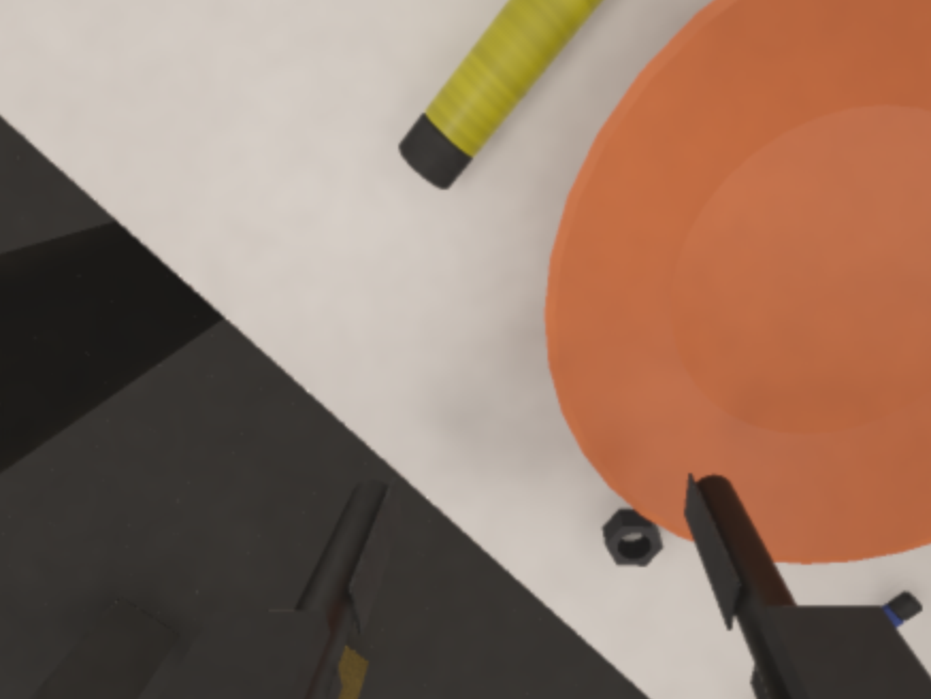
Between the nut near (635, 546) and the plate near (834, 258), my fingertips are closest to the nut.
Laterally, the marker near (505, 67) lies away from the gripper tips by 0.01m to the left.
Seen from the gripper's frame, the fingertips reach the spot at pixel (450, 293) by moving 0.03m to the left, 0.05m up and 0.04m forward.
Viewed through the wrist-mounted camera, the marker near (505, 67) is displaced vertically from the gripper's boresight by 0.11m up.
